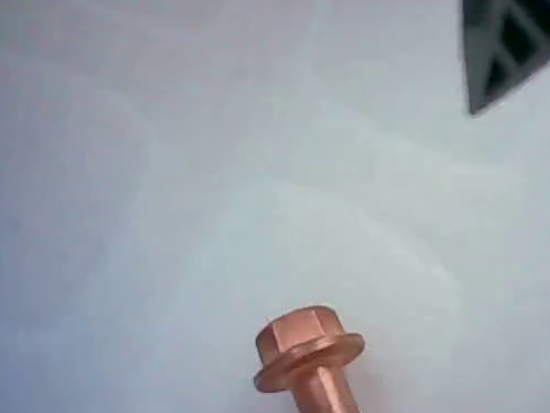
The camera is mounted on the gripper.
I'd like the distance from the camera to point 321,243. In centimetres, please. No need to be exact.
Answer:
22cm.
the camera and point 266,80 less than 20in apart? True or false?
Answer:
True.
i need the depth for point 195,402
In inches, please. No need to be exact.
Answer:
9in.
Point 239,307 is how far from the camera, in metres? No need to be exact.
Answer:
0.22m.
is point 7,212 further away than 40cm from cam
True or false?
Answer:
False.
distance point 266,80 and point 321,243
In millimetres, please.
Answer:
73mm.
